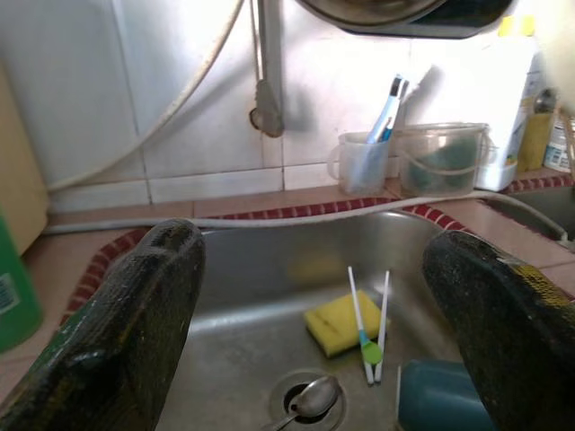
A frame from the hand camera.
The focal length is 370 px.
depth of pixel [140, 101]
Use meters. 0.452 m
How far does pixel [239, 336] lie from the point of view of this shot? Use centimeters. 48.4 cm
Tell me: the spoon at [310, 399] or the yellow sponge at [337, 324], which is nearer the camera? The spoon
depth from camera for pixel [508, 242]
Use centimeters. 39.2 cm
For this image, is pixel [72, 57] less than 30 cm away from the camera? No
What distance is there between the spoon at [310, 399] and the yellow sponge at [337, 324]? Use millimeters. 101 mm
